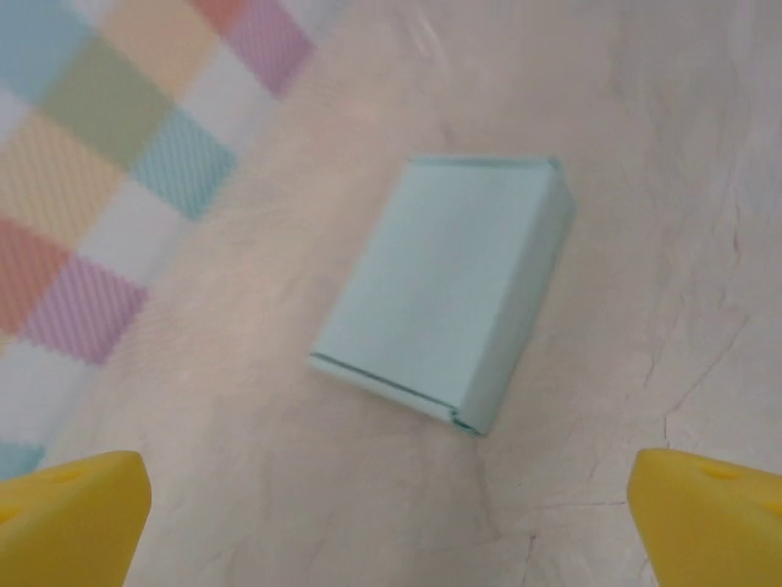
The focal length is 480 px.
Question: left or right for the box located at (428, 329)
Answer: right

Question: What forward distance along the tool axis separates the fingertips from the box?
Answer: 154 mm

